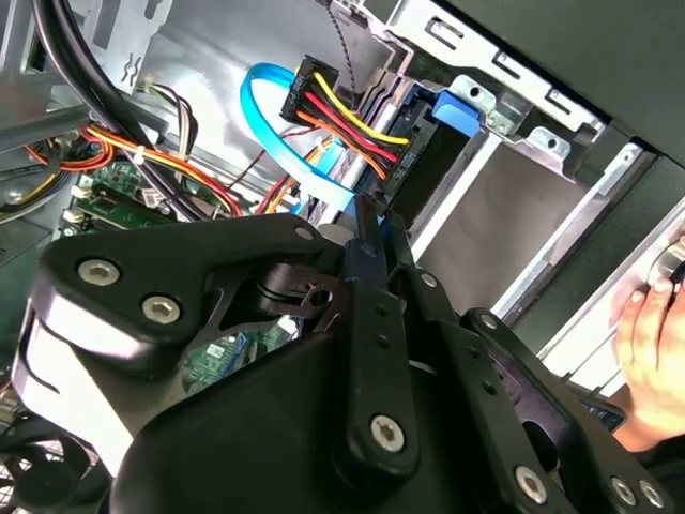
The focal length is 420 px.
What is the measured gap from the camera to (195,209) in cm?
24.8

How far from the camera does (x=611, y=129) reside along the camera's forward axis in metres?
0.14

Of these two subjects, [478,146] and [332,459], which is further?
[478,146]

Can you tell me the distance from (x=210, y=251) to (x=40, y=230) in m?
0.31

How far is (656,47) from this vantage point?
12.8 centimetres

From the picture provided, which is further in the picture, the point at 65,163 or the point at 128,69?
the point at 65,163

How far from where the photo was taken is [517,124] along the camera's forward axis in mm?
152

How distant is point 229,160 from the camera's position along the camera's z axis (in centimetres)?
31.3

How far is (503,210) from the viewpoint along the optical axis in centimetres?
24.4

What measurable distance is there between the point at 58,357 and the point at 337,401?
0.156ft

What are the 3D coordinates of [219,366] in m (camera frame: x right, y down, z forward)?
(-0.108, 0.099, 0.375)

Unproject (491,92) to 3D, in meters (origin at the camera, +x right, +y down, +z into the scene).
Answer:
(0.053, -0.057, 0.147)

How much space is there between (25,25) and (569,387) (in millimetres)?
487

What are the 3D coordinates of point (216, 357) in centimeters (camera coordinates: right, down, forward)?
(-10.9, 9.0, 37.0)

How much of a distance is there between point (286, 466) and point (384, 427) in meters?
0.02

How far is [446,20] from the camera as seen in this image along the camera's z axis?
0.418 ft

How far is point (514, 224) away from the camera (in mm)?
226

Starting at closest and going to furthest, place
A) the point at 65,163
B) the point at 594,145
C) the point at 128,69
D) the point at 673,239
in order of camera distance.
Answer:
the point at 594,145
the point at 128,69
the point at 65,163
the point at 673,239

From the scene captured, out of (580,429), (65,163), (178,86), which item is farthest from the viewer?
(178,86)

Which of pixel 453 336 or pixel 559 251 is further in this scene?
pixel 559 251

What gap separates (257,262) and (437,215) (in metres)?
0.09

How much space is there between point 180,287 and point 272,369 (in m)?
0.02

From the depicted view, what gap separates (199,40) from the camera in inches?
10.89
